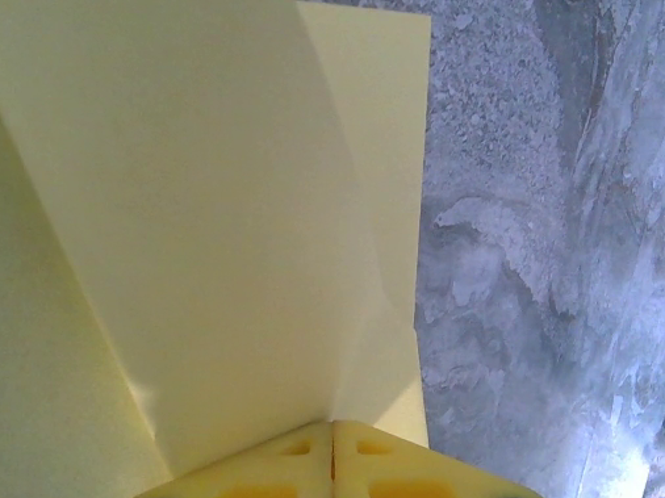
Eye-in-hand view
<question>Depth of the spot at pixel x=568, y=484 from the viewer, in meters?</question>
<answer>I'd estimate 0.254 meters.</answer>
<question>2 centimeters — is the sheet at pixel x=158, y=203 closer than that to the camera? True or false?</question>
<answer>False.</answer>
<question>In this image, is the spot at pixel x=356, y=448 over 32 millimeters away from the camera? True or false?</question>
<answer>True.</answer>
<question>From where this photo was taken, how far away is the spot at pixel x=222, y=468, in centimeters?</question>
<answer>Looks like 7.2 centimeters.</answer>
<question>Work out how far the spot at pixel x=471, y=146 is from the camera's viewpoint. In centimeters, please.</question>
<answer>I'd say 11.4 centimeters.</answer>
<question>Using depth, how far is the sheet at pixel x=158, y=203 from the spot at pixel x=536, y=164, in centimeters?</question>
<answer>Somewhere around 11.5 centimeters.</answer>
